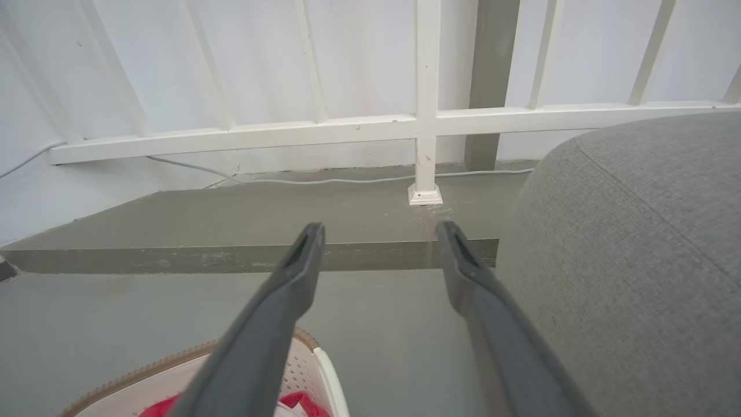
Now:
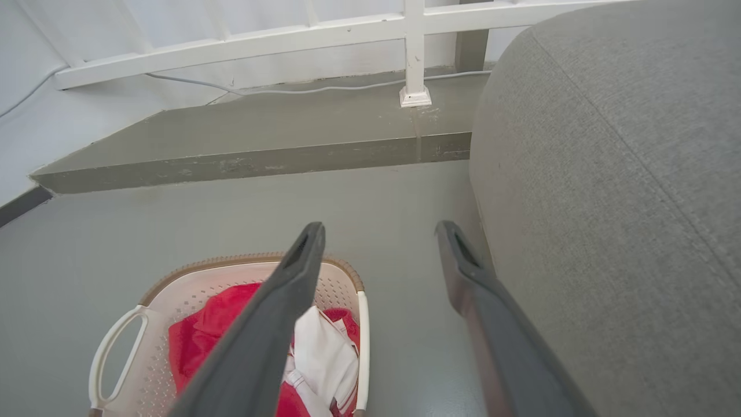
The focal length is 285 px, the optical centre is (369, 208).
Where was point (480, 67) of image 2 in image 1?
[492, 166]
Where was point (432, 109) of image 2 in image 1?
[443, 209]
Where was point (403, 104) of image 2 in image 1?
[411, 202]
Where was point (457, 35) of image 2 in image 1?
[468, 136]
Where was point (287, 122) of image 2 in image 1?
[284, 214]
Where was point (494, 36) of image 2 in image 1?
[505, 140]
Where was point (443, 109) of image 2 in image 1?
[455, 210]
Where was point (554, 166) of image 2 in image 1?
[669, 363]
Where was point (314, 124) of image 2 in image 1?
[313, 219]
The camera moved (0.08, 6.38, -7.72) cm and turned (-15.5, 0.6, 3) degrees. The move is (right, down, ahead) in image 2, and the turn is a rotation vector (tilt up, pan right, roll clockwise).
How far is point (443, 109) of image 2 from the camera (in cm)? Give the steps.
Same point in image 1: (455, 210)
Lens distortion: small
Without the rotation = (455, 210) rotated by (15.5, -0.6, -3) degrees = (453, 127)
Shift in y = 127 - 109 = 18 px
Pixels from centre = 127 - 208 = -81 px
Depth = (focal length · move down - pixels from centre · move ahead) / shift = (285 · 6.38 - (-81) · (-7.72)) / 18 = (1818.3 - 625.32) / 18 = 1192.98 / 18 = 66.3 cm
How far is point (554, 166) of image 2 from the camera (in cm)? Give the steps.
Same point in image 1: (669, 363)
Lens distortion: too large to triangulate
Depth by eye ≈ 22.4 cm
